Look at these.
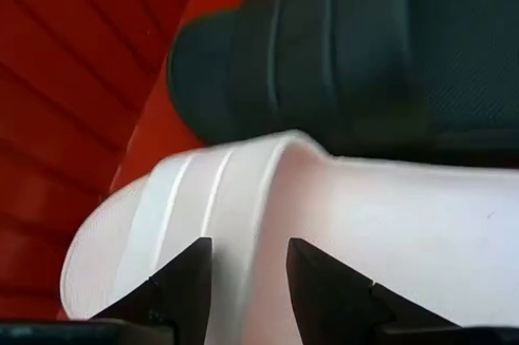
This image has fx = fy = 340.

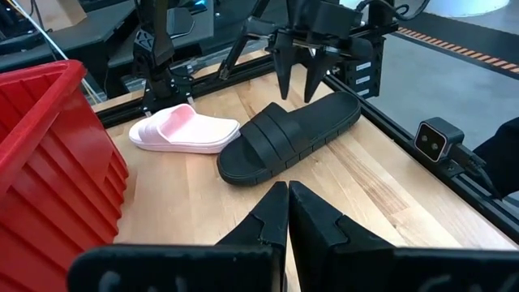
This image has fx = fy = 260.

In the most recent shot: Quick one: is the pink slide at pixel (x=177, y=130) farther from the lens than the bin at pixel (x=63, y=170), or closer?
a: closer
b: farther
b
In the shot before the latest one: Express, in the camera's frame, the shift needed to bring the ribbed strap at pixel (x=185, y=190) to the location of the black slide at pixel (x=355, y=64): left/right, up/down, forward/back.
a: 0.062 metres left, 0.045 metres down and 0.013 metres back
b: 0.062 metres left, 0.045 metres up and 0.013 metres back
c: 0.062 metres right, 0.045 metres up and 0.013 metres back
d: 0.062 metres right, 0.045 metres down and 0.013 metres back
c
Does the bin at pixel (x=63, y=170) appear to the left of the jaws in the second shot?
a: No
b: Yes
b
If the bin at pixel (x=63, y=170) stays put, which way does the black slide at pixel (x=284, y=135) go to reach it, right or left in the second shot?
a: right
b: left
b
